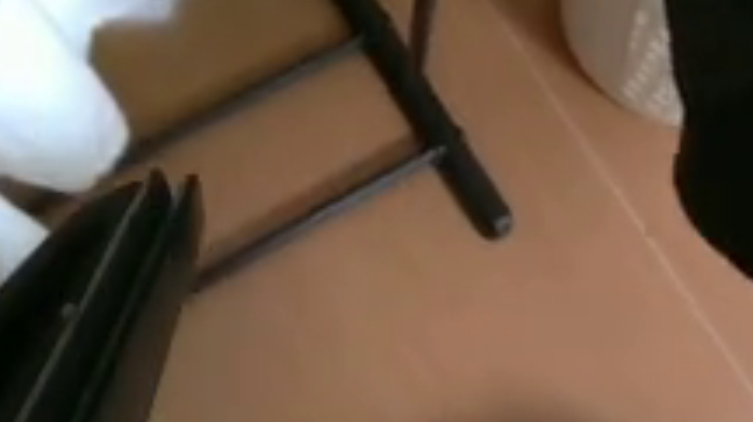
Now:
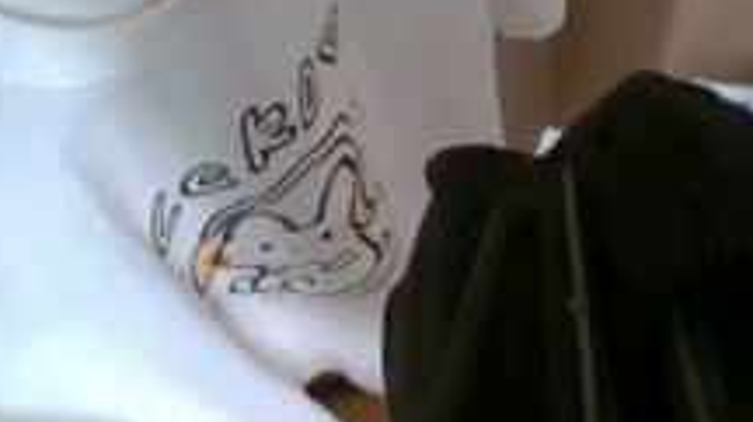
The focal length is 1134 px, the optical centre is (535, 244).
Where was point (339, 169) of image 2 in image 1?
out of view
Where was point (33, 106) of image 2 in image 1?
out of view
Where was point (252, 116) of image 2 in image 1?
out of view
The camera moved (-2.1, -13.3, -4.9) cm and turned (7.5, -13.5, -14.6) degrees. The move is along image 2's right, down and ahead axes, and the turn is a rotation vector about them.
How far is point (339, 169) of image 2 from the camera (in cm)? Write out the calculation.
Same point in image 1: out of view, so can't triangulate
Depth ≈ 63.6 cm
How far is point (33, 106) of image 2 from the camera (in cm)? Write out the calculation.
Same point in image 1: out of view, so can't triangulate
Depth ≈ 39.9 cm
